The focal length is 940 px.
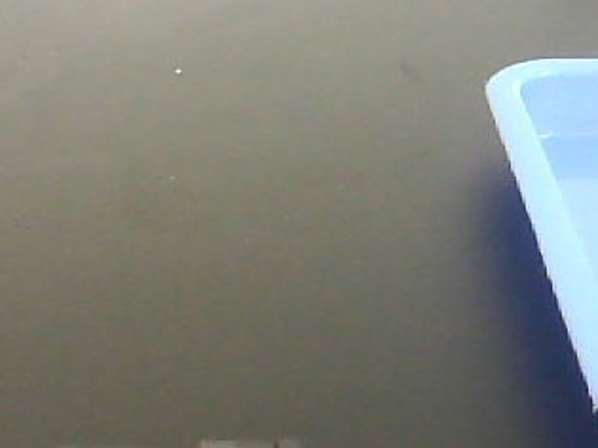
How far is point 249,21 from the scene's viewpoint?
0.586 metres

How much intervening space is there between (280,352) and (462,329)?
0.065m

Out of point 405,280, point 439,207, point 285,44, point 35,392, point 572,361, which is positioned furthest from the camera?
point 285,44

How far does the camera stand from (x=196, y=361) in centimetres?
32.1

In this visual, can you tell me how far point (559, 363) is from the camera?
0.324 m

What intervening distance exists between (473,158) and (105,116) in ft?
0.601

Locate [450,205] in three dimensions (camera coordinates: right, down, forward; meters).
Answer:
(0.063, -0.007, 0.408)

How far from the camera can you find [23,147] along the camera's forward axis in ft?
1.471

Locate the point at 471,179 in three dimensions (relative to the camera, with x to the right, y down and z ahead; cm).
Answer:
(7.5, -1.9, 42.6)

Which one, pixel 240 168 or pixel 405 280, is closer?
pixel 405 280

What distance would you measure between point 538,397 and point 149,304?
139mm

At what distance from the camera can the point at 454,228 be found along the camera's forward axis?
15.43 inches

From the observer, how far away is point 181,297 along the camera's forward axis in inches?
13.84

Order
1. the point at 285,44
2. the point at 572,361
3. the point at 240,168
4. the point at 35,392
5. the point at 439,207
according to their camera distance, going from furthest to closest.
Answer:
the point at 285,44, the point at 240,168, the point at 439,207, the point at 572,361, the point at 35,392

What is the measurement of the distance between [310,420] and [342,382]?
0.069ft

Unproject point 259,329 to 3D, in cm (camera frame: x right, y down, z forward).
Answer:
(-1.4, 3.8, 33.6)

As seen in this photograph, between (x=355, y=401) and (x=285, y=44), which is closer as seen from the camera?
(x=355, y=401)

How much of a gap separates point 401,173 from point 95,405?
7.45 inches

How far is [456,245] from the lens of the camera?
38.2 centimetres

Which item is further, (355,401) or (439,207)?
(439,207)

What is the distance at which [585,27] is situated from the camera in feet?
1.879

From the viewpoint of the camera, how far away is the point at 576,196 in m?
0.415

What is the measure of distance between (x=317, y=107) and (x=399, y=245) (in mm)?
129
